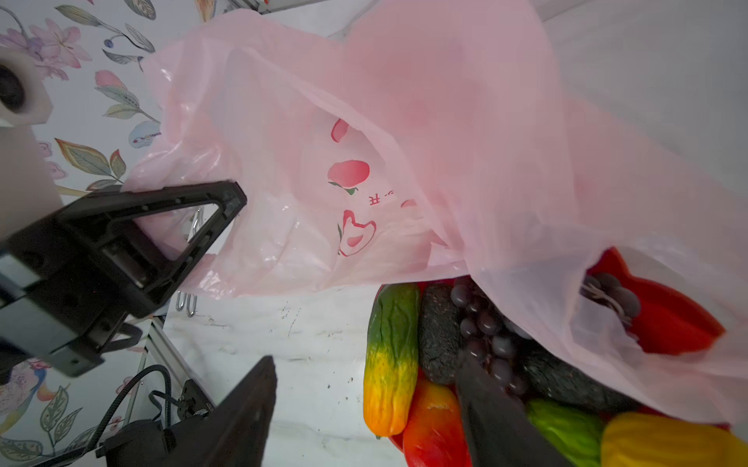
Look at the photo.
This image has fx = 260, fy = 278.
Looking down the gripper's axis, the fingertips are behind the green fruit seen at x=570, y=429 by 40 mm.
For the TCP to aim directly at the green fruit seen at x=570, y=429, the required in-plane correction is 139 mm right and 110 mm down.
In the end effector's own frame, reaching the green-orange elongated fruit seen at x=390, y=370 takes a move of 21 mm right, 117 mm down and 86 mm forward.
